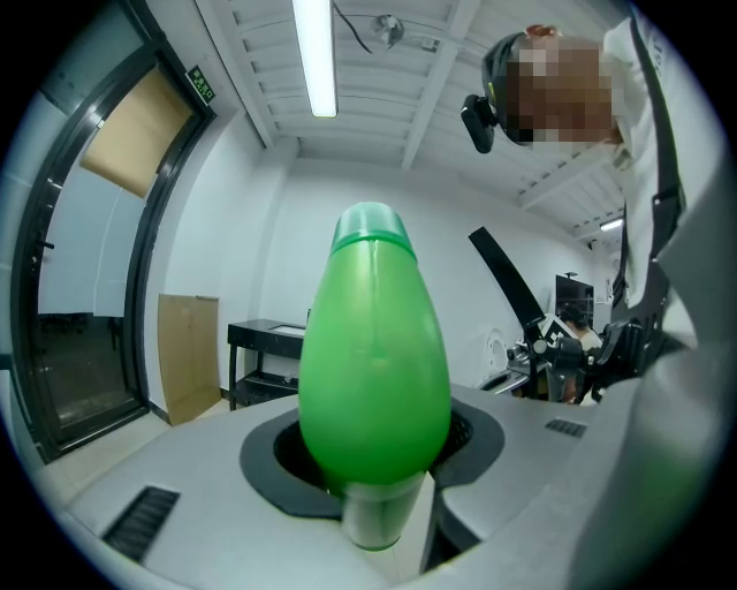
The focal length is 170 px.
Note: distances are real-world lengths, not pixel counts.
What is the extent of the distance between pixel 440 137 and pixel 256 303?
2.483 meters

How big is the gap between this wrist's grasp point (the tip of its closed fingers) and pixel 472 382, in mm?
2153

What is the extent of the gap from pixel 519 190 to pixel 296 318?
10.688ft

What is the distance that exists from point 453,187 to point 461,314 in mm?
1481

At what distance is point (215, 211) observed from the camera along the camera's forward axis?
107.9 cm

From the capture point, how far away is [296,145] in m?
1.563

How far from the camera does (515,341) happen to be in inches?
68.12

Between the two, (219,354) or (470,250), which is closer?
(219,354)

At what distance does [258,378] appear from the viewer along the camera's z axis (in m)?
1.284

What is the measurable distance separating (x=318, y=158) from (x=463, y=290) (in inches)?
86.48

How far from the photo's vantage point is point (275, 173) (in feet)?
4.710

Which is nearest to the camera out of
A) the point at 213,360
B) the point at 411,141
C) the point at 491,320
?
the point at 213,360

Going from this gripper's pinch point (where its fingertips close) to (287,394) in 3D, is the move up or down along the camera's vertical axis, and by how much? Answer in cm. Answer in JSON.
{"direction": "down", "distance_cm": 73.6}

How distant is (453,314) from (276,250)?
1.887 metres

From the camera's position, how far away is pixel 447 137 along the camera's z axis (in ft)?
4.443

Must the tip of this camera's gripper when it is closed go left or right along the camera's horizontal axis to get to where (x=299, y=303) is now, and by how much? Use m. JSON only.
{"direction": "left", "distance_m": 0.667}

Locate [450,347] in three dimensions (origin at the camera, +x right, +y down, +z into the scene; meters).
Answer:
(0.835, 0.573, 1.651)

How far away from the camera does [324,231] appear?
1627 mm

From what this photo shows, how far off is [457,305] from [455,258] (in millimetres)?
497

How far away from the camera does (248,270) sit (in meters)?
1.355

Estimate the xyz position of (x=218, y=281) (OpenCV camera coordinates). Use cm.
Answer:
(-135.8, -9.2, 126.7)

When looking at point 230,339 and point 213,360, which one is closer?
point 230,339

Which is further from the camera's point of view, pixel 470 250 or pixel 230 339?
pixel 470 250

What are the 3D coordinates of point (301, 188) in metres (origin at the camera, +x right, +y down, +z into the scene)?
(-0.735, -1.113, 1.633)

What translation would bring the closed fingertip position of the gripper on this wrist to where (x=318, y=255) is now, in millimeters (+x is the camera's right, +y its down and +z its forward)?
(-500, -406, 1501)

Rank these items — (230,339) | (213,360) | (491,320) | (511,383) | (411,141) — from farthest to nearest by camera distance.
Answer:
1. (491,320)
2. (411,141)
3. (213,360)
4. (230,339)
5. (511,383)

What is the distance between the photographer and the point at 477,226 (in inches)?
69.16
